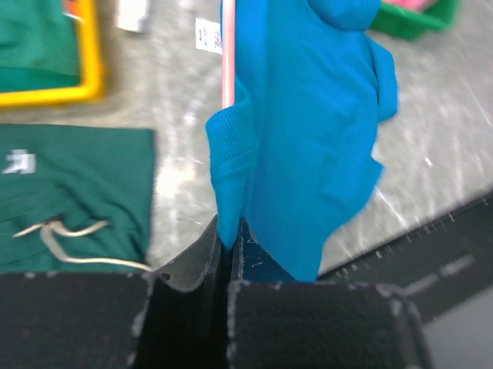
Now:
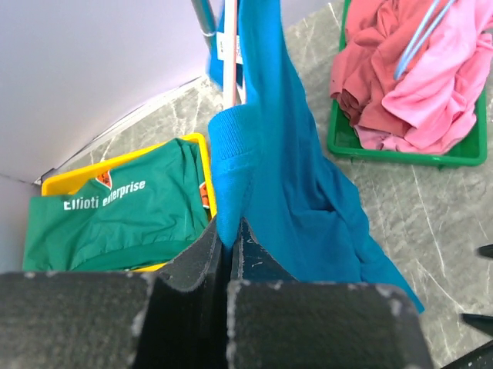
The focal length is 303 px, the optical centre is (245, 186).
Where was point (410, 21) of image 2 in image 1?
out of view
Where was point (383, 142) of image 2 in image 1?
out of view
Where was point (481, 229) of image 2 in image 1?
[421, 116]
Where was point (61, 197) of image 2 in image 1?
out of view
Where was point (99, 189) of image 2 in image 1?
out of view
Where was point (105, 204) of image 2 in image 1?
out of view
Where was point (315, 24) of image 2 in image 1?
out of view
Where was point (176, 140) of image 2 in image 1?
out of view
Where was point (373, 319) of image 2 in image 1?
on the gripper
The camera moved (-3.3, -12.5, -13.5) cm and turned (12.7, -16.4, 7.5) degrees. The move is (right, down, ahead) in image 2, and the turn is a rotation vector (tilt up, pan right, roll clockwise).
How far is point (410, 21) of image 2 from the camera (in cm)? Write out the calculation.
Match in image 1: out of view, so can't triangulate
Depth ≈ 50.2 cm
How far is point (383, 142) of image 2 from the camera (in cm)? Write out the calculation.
Match in image 1: out of view, so can't triangulate
Depth ≈ 51.5 cm
